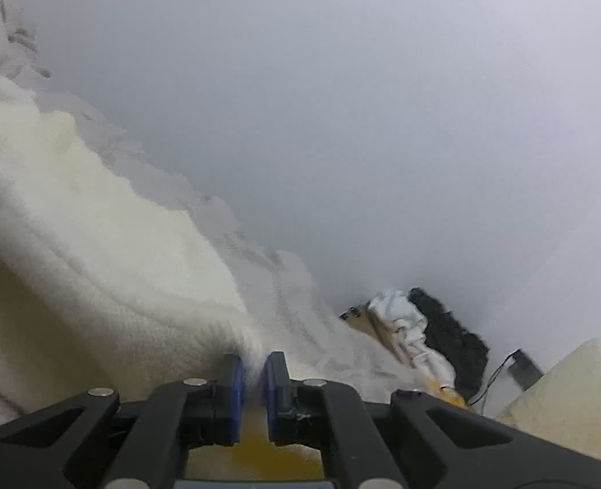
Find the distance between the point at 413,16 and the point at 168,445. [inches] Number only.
55.5
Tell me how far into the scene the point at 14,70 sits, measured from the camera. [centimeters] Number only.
50.6
